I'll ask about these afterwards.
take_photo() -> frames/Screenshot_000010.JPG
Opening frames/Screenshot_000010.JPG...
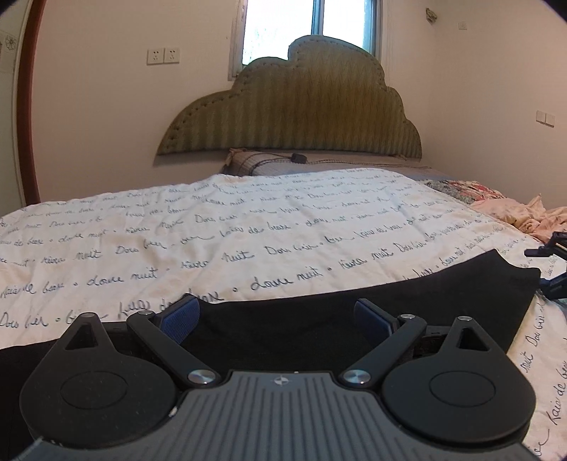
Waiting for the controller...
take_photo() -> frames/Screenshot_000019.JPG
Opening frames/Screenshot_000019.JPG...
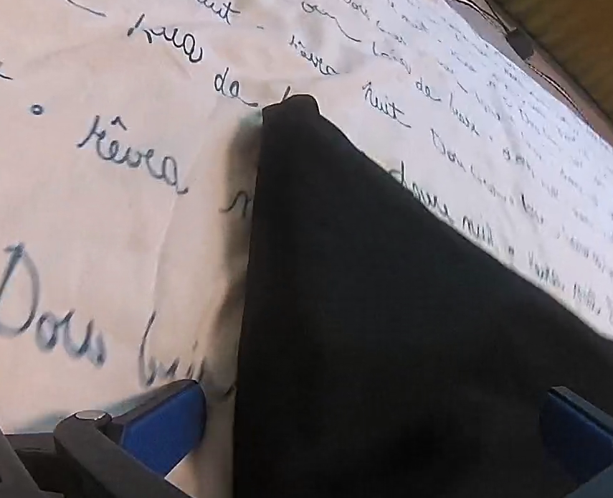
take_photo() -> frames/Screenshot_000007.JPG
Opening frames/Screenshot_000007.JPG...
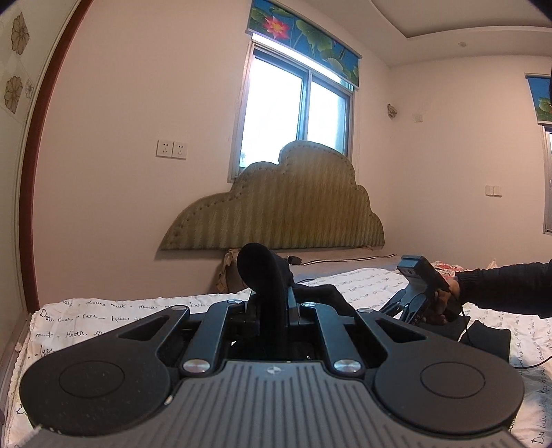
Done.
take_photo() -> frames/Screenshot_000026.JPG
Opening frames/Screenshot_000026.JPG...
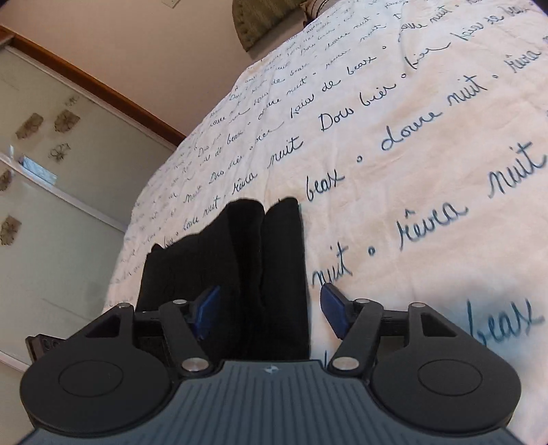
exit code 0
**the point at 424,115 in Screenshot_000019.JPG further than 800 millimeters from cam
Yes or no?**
No

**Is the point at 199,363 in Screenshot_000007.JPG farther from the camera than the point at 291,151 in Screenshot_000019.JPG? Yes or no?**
No

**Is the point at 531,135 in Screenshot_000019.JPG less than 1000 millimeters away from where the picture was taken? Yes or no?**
Yes

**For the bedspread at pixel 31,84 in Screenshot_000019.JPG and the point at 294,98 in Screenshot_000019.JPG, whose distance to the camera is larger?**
The point at 294,98 in Screenshot_000019.JPG

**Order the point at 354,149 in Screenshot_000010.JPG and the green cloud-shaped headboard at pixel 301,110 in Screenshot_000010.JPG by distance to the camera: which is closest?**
The green cloud-shaped headboard at pixel 301,110 in Screenshot_000010.JPG

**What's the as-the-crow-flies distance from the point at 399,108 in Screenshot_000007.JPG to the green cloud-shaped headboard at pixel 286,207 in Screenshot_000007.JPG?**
1921 millimeters

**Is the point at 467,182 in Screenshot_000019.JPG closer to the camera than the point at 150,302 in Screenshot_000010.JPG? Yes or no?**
No

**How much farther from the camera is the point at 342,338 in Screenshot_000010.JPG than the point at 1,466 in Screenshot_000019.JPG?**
150 millimeters

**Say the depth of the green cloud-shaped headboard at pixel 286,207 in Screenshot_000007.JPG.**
1619 millimeters

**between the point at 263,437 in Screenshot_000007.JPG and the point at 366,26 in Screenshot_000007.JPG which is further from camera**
The point at 366,26 in Screenshot_000007.JPG

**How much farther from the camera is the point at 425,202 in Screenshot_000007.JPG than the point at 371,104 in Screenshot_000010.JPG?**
539 millimeters

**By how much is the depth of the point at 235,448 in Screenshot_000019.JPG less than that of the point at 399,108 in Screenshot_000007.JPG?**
2222 millimeters

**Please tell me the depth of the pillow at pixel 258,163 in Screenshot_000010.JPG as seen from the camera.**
1096 millimeters

